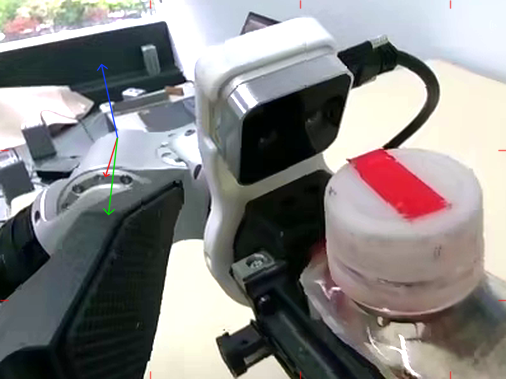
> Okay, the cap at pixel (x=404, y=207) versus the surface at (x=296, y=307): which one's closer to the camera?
cap at pixel (x=404, y=207)
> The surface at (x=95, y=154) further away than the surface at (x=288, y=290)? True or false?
true
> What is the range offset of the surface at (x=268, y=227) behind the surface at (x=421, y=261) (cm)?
8.1
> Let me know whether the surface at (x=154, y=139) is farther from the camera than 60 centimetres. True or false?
false
